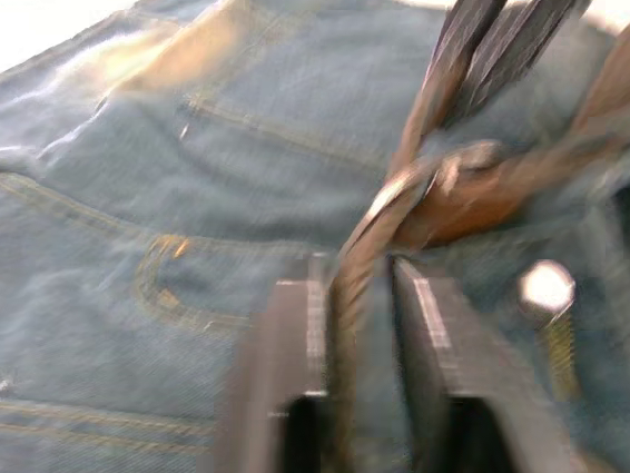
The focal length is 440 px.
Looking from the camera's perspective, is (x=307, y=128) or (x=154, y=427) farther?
(x=307, y=128)

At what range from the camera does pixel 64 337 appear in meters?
0.171

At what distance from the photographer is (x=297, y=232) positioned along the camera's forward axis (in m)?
0.189

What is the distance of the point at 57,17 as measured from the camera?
0.448 m

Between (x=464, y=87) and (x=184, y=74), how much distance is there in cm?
21.9

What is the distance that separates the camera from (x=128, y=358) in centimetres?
16.1

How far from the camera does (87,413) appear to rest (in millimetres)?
151

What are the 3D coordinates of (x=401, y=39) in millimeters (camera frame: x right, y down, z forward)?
(55, -126, 280)

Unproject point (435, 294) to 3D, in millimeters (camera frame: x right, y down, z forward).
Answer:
(21, 10, 75)

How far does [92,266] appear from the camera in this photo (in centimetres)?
19.1

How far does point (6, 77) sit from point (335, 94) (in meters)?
0.278

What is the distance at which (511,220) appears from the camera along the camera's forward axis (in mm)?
142

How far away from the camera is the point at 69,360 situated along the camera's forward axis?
16.5 cm

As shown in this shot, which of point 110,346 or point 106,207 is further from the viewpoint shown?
point 106,207

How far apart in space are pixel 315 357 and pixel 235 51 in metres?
0.284

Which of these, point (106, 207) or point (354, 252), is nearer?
point (354, 252)

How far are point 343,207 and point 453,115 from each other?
0.247ft

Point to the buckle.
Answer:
(393, 197)
